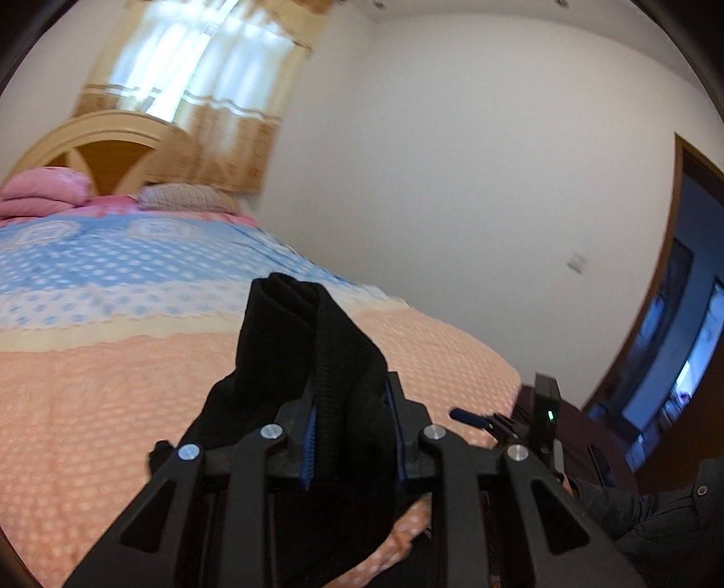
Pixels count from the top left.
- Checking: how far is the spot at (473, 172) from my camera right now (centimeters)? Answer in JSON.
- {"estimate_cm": 120.1}
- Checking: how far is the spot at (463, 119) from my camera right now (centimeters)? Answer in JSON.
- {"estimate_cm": 115.0}
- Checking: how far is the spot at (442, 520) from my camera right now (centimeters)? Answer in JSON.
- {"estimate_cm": 4.5}
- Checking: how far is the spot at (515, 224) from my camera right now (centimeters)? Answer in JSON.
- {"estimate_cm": 113.3}
